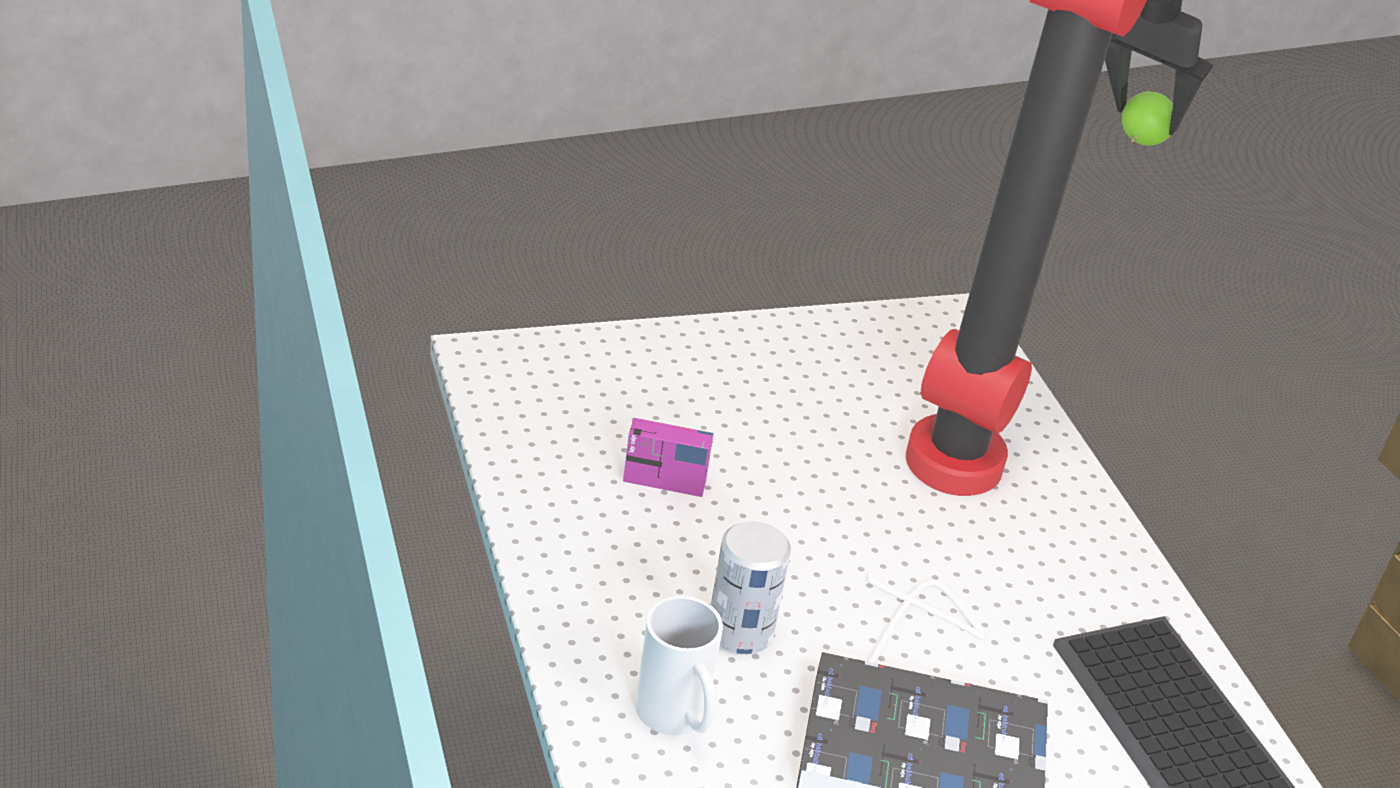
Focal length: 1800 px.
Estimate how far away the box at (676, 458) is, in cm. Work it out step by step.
Real span ~ 8.6 cm
Endpoints: (627, 449), (708, 465)
Apparent span = sqrt((708 - 627)**2 + (465 - 449)**2) = 83 px
Distance from the camera = focal length * real span / apparent span = 1800 * 8.6 / 83 = 186.5 cm
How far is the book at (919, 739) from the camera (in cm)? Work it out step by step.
Real span ~ 21.8 cm
Endpoints: (808, 719), (1045, 762)
Apparent span = sqrt((1045 - 808)**2 + (762 - 719)**2) = 241 px
Distance from the camera = focal length * real span / apparent span = 1800 * 21.8 / 241 = 162.8 cm
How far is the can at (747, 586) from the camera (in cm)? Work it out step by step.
Real span ~ 13.3 cm
Endpoints: (734, 653), (761, 522)
Apparent span = sqrt((761 - 734)**2 + (653 - 522)**2) = 134 px
Distance from the camera = focal length * real span / apparent span = 1800 * 13.3 / 134 = 178.7 cm
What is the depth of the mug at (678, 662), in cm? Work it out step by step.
Real span ~ 12.8 cm
Endpoints: (672, 734), (684, 596)
Apparent span = sqrt((684 - 672)**2 + (734 - 596)**2) = 139 px
Distance from the camera = focal length * real span / apparent span = 1800 * 12.8 / 139 = 165.8 cm
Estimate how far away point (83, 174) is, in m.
3.802
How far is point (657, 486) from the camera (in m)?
1.911
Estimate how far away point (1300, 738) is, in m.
3.006
